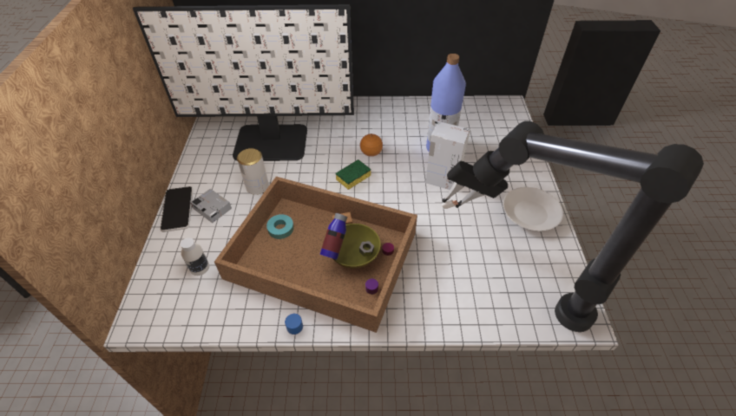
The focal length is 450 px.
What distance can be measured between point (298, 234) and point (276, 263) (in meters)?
0.103

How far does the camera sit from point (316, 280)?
109.5cm

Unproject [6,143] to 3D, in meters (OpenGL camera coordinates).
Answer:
(-0.583, 0.104, -0.731)

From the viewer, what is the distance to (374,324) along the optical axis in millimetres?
981

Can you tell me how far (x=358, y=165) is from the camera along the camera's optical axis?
1.322 meters

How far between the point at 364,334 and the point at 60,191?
2.193 ft

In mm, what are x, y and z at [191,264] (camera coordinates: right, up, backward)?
(-419, -135, -1074)

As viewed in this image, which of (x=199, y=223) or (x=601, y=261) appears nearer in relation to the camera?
(x=601, y=261)

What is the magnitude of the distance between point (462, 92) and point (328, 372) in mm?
1050

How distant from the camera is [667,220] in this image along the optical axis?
2052mm

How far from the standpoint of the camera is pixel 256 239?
3.868ft

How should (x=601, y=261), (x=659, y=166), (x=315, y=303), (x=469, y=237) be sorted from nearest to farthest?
(x=659, y=166), (x=601, y=261), (x=315, y=303), (x=469, y=237)

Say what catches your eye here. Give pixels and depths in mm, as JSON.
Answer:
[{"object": "plate", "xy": [533, 208], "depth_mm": 1241}, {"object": "monitor", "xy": [254, 67], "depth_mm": 1229}, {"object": "bottle", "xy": [193, 256], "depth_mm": 1059}]

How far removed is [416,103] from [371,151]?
33.1 centimetres

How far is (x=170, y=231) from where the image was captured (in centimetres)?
120.2

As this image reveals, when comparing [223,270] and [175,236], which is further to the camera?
[175,236]

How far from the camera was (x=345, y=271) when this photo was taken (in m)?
1.111

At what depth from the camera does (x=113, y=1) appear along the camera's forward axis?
103.6 centimetres
